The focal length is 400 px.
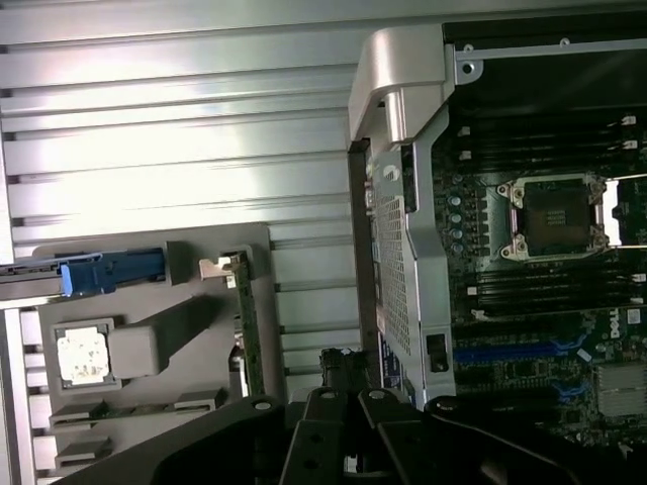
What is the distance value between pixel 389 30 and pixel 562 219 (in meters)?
0.246

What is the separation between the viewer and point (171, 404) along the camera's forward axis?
35.4 cm

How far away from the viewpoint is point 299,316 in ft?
1.210

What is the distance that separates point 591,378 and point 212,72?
440mm

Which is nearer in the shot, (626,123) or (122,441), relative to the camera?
(626,123)

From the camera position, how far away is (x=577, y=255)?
1.143 ft

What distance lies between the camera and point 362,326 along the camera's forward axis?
1.161ft

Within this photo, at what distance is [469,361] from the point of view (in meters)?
0.349

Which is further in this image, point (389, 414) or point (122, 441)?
point (122, 441)

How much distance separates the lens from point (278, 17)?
357 millimetres

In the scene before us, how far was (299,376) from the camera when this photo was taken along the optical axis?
0.371m

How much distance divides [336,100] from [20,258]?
324 millimetres

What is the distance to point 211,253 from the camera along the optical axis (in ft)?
1.187

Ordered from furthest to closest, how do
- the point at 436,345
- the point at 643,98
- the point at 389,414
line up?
the point at 643,98 > the point at 436,345 > the point at 389,414

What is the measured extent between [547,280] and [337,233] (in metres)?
0.190

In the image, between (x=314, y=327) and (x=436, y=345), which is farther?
(x=314, y=327)

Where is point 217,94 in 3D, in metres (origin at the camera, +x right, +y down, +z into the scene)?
(-0.095, -0.140, 0.361)

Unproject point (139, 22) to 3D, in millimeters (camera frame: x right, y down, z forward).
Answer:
(-167, -205, 358)

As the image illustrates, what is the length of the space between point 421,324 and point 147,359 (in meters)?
0.152

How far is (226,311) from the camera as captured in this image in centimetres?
36.3

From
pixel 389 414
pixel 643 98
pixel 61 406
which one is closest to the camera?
pixel 389 414

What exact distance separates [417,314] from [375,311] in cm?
14.9

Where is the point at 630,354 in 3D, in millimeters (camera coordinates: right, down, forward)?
(276, 96, 353)
